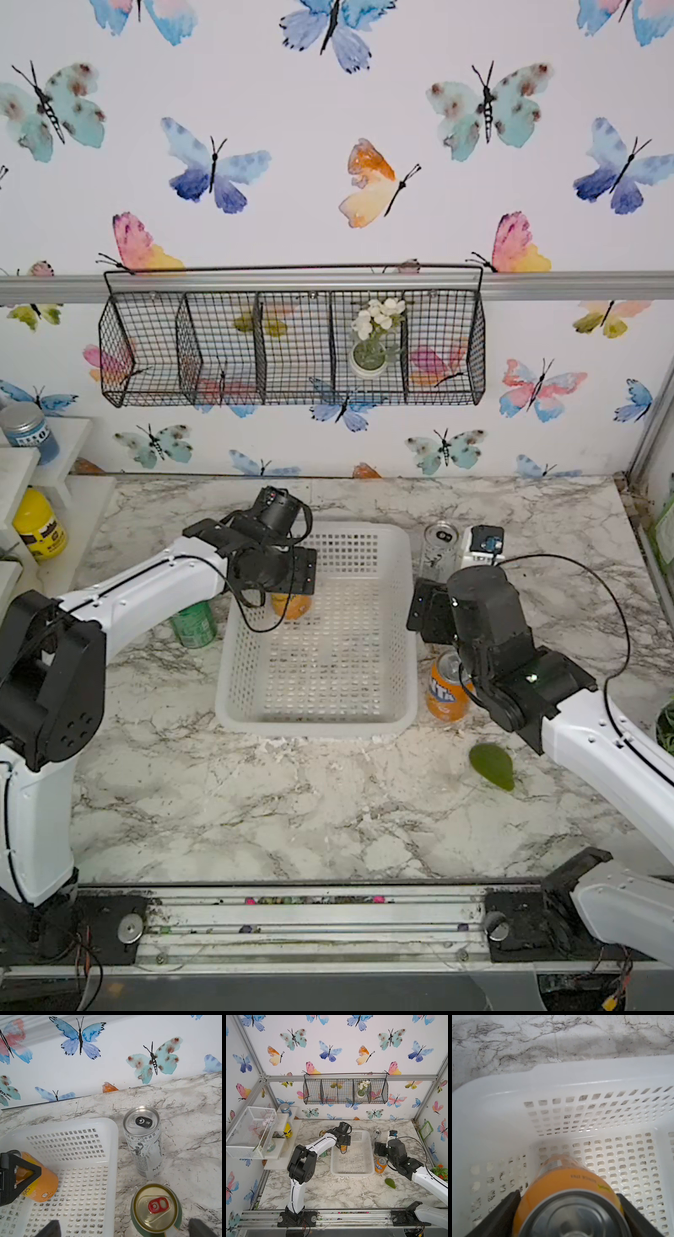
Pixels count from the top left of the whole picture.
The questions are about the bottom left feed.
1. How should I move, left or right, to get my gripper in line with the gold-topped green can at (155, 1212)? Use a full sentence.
The lateral correction needed for the gold-topped green can at (155, 1212) is to the right.
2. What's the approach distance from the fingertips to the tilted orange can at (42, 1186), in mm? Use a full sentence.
Projected onto the approach axis, the distance from the fingertips to the tilted orange can at (42, 1186) comes to 168 millimeters.
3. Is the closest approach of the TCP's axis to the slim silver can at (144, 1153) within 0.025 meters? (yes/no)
no
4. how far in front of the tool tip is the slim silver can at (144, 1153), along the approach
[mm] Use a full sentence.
Along the tool axis, the slim silver can at (144, 1153) sits beyond the tool tip by 142 millimeters.
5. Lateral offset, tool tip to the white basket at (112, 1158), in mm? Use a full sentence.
Seen from the wrist camera, the white basket at (112, 1158) is offset from the fingertips by 15 millimeters left.
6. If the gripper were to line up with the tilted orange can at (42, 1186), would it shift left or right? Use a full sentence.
Relative to the gripper, the tilted orange can at (42, 1186) is on the left.
